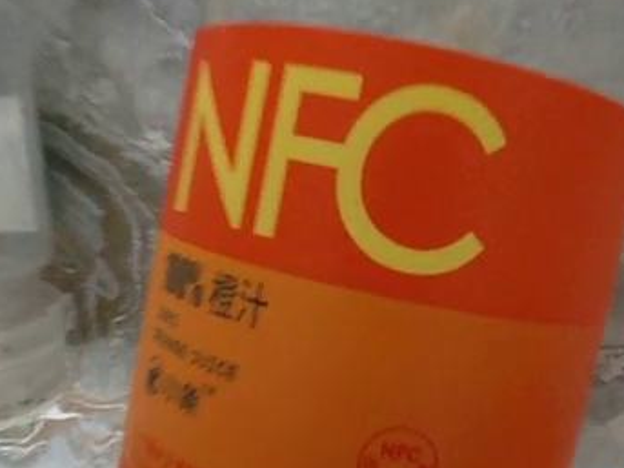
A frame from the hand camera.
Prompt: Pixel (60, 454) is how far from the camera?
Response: 6.2 in

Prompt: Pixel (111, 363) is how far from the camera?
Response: 6.0 in

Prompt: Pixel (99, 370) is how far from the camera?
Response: 6.0 in

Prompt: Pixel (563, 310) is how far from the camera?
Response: 2.7 in

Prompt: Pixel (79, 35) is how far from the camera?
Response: 5.8 in

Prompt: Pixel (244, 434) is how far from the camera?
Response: 2.7 in

